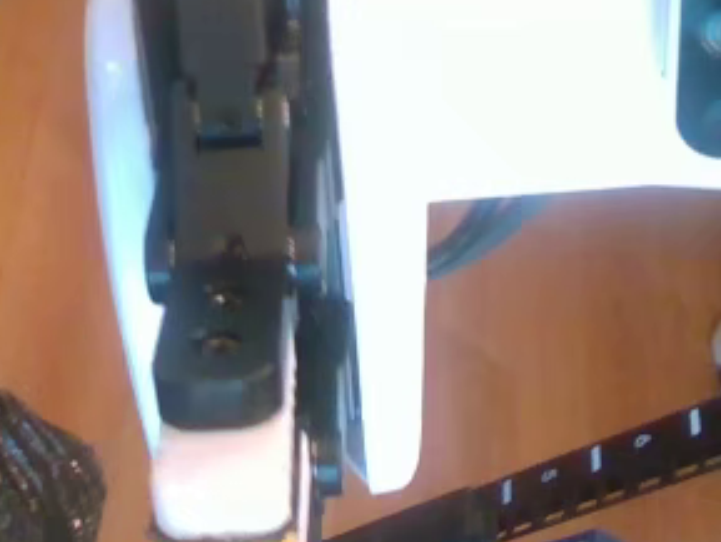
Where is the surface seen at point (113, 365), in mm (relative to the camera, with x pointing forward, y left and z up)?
(1881, 308, -118)

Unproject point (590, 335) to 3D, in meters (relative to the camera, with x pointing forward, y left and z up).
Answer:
(2.647, -0.390, -0.112)

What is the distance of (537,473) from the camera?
2.068ft

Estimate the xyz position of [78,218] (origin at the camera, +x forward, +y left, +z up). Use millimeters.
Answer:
(1926, 359, 68)

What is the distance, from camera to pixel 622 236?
284.7cm

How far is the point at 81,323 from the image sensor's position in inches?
73.47

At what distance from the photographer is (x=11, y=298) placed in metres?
1.798

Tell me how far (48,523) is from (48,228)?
1257 mm

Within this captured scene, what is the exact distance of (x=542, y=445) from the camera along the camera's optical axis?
2.433 metres

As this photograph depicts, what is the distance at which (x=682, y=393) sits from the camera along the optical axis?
2.817 m

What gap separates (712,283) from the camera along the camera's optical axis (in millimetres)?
3042

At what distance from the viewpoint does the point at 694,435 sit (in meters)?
0.584

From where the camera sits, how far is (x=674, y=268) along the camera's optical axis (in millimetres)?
2952
